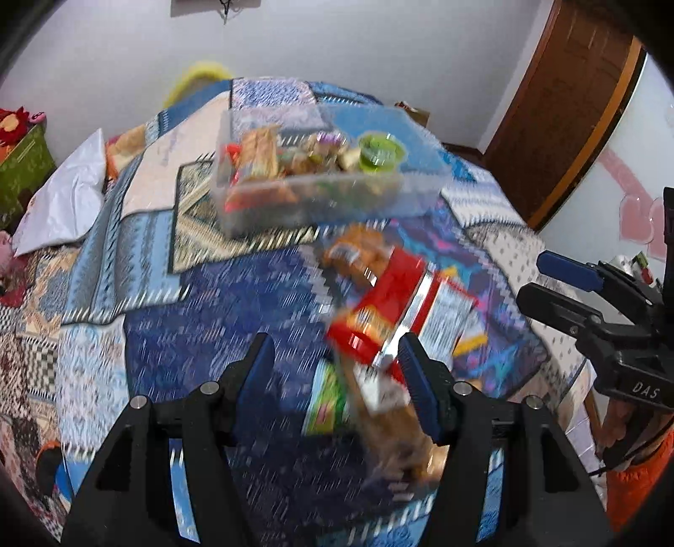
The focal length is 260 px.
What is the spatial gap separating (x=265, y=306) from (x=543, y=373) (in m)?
0.298

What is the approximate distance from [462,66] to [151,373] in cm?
201.7

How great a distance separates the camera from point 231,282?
0.229 meters

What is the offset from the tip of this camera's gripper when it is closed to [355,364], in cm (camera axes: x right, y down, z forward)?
(1.1, 2.3, 2.3)

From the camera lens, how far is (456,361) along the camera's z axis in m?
0.205

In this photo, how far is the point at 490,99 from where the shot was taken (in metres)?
1.439

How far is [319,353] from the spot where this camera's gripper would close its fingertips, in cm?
7.6

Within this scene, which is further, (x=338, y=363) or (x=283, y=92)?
(x=283, y=92)

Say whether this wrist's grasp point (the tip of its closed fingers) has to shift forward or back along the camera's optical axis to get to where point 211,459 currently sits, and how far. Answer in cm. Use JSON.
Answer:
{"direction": "back", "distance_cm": 8.5}

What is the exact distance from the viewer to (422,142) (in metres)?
0.294

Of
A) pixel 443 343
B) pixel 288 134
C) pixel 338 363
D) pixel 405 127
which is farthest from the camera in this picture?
pixel 288 134

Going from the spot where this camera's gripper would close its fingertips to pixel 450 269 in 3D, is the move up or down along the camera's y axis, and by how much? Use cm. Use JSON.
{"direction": "up", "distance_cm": 3.7}

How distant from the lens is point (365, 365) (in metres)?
0.150

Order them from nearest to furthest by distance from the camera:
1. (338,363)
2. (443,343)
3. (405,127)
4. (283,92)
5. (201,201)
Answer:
(443,343) → (338,363) → (201,201) → (405,127) → (283,92)

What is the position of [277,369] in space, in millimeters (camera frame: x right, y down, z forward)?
(-46, 75, 185)

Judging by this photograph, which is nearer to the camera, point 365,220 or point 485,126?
point 365,220

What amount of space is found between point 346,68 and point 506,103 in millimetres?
1383

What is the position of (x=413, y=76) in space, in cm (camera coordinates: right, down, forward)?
(46.5, -119.5, 119.9)

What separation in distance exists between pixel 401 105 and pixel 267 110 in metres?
1.159

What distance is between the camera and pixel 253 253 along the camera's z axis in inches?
10.00

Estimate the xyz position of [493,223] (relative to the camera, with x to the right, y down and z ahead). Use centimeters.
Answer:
(23.9, -7.5, 34.1)

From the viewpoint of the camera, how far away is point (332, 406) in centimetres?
16.3

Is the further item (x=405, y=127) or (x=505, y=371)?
(x=405, y=127)

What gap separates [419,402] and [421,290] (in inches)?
4.45

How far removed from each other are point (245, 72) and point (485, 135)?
1939 mm

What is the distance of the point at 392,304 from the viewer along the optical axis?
16.9cm

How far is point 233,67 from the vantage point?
2.882 feet
